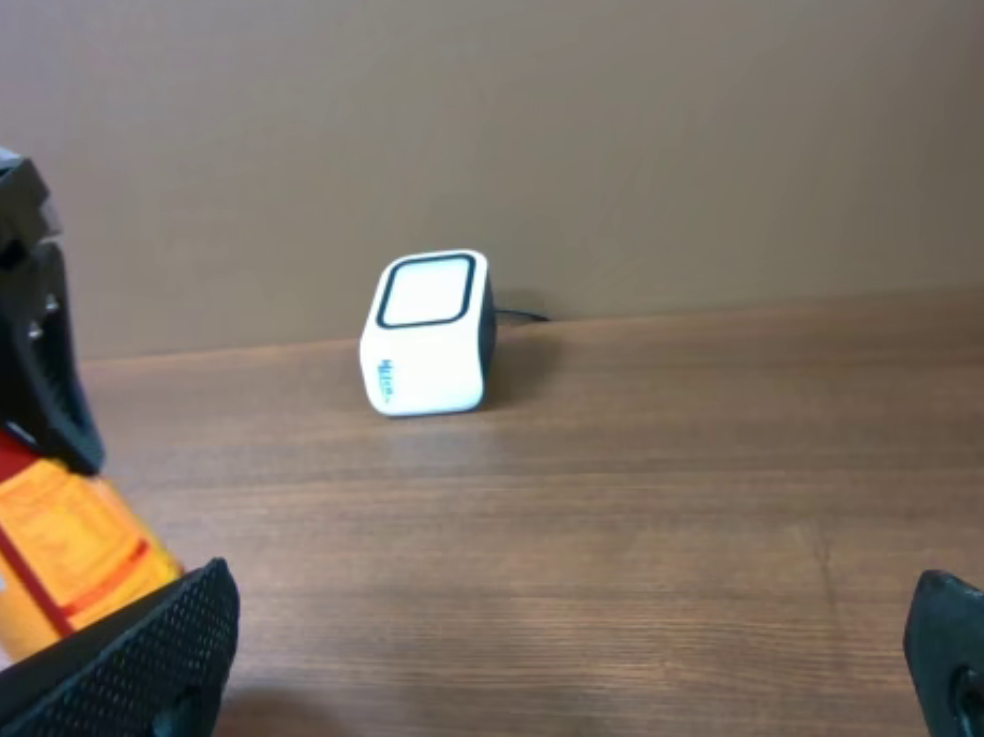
How big is the sideways gap from the hand to the bottle @ [52, 553], and which way? Give it in cm. Tell me briefly.
Roughly 15.9 cm to the left for the bottle @ [52, 553].
I'd like the distance from the camera to the bottle @ [52, 553]. Give it in cm. Answer in a sentence.
It's 21.0 cm away.
